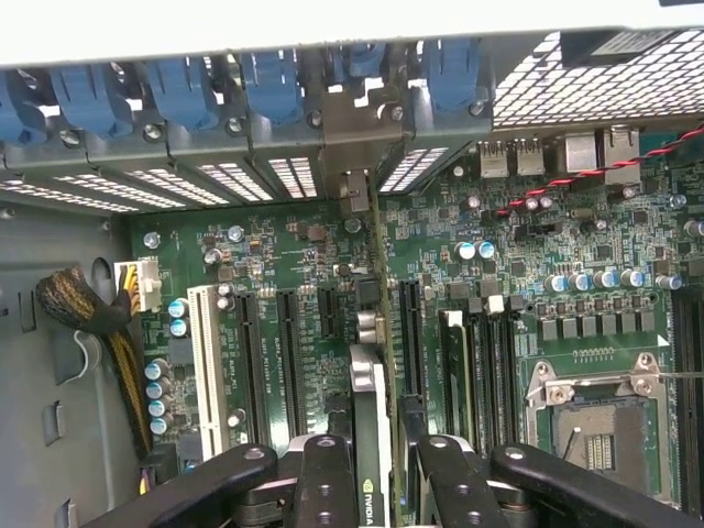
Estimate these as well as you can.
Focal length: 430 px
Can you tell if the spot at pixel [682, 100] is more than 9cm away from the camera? yep
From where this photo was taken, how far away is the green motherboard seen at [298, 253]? around 21.9cm
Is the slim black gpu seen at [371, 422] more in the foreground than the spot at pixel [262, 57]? nope
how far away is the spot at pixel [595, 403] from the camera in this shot around 22.4cm
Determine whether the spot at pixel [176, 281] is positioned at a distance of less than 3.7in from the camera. nope
